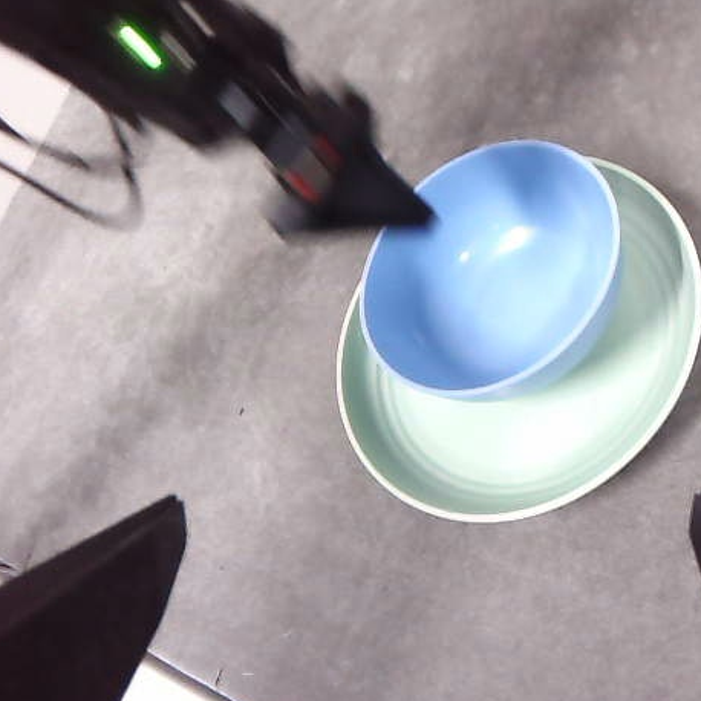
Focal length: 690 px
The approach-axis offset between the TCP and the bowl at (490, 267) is 27.7 cm.
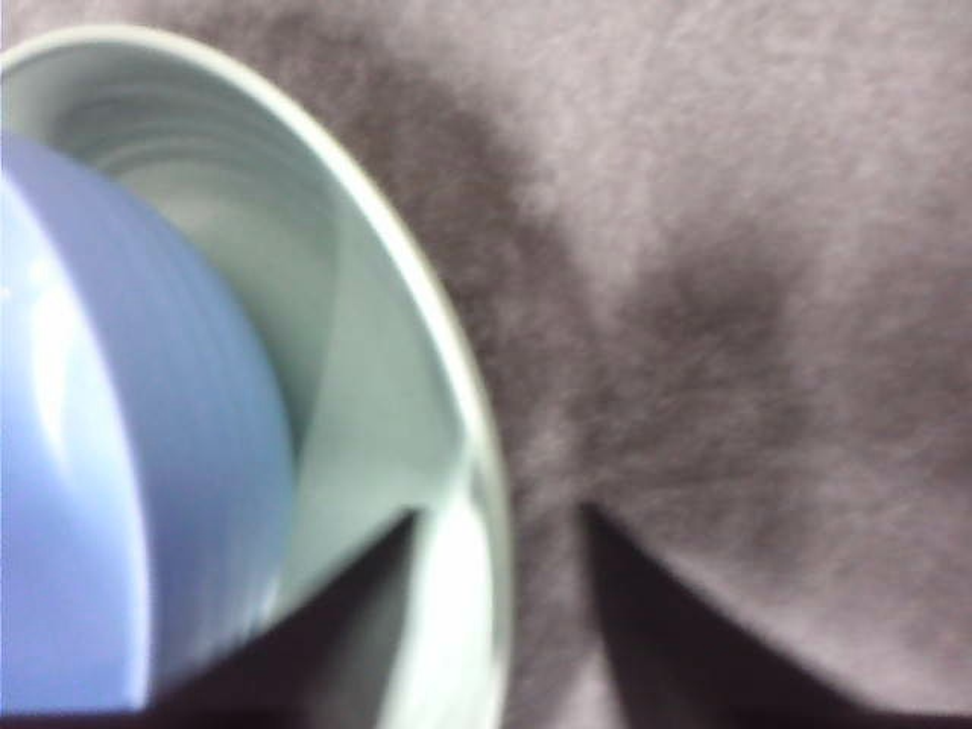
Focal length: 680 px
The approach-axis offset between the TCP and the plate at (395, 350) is 0.8 cm.
